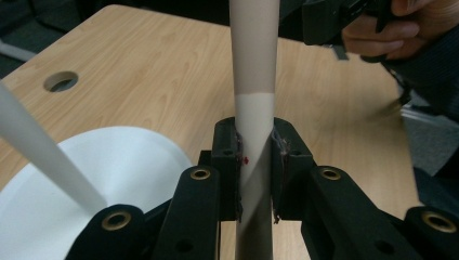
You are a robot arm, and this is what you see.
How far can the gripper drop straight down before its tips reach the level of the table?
Approximately 159 mm

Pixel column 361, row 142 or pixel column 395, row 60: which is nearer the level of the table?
Pixel column 361, row 142

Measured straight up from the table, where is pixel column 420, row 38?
Approximately 151 mm

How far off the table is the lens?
Approximately 253 mm

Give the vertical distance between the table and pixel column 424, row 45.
Approximately 145 mm

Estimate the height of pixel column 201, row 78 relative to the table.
Approximately 0 mm

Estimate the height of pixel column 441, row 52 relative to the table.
Approximately 145 mm

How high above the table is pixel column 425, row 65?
Approximately 132 mm

